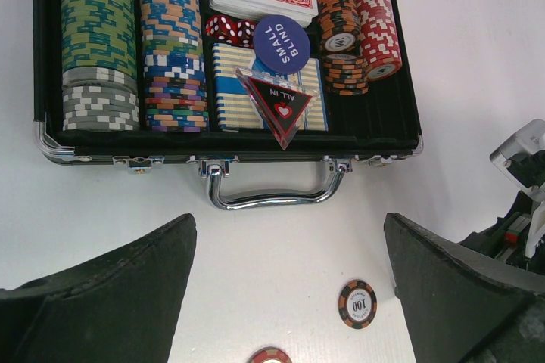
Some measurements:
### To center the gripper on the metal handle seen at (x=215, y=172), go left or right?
Left

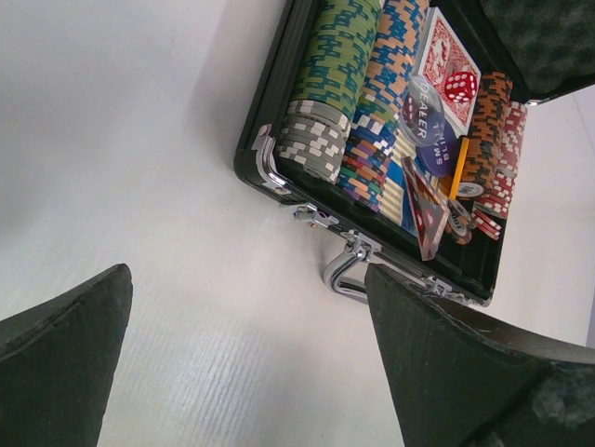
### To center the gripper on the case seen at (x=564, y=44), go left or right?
Right

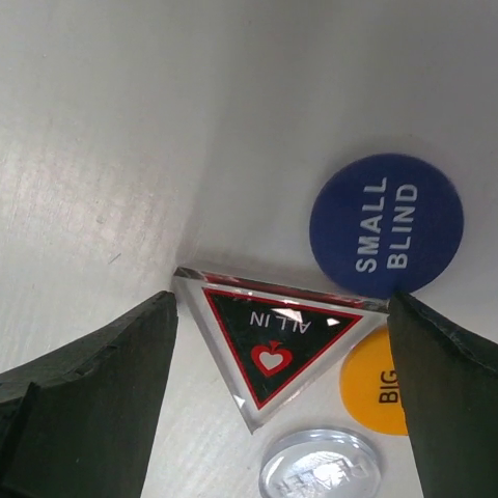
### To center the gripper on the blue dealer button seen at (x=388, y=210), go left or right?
Right

